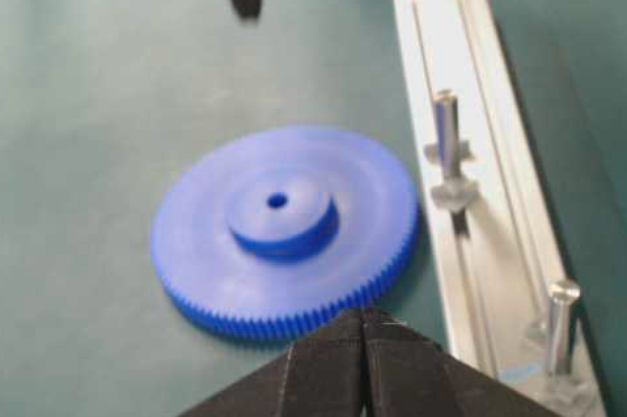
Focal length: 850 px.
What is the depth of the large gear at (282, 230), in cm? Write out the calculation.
Actual size ≈ 14.3 cm
Endpoints: (163, 286), (408, 173)
Size in pixels = √((408 - 163)² + (286 - 173)²) = 270 px
Distance from the camera = focal length · actual size / size in pixels = 850 · 14.3 / 270 = 45.0 cm
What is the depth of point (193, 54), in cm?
59.0
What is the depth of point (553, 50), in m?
0.532
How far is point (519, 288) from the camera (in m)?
0.395
